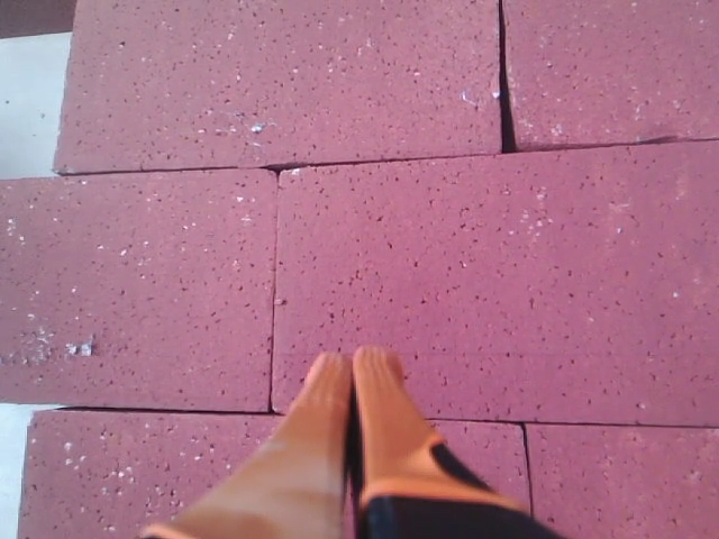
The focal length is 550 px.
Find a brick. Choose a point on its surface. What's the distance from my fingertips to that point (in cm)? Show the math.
Where the fingertips would meet: pixel (356, 393), depth ≈ 12.0 cm
Brick: pixel (136, 277), depth ≈ 28.5 cm
Ahead = object depth − fingertip depth = 28.5 − 12.0 = 16.5 cm
Right of the fingertips ≈ -11.3 cm
Down from the fingertips ≈ -1.6 cm
Straight-line distance = √(ahead² + right² + down²) = √(16.5² + (-11.3)² + (-1.6)²) = 20.1 cm
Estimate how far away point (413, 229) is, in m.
0.26
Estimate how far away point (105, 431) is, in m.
0.27
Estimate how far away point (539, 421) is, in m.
0.23
